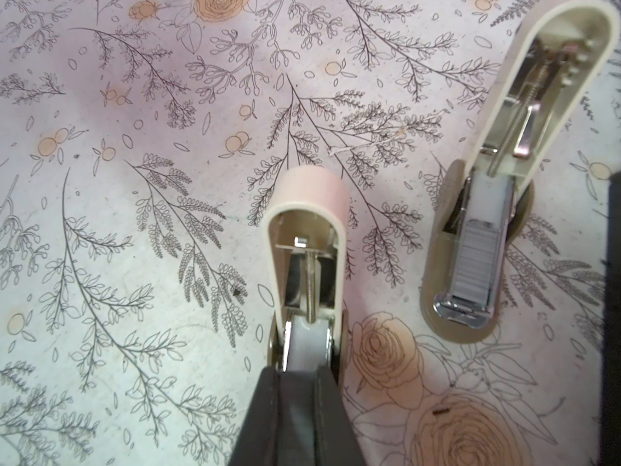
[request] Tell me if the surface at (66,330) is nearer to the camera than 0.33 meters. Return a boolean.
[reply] True
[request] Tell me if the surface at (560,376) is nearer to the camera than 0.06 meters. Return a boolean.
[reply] False
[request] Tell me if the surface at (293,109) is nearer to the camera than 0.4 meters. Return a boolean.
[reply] True
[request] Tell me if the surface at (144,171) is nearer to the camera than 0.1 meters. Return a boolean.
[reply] False
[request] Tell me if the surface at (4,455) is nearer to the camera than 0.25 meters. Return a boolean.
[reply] True
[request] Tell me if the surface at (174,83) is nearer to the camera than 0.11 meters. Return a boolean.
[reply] False
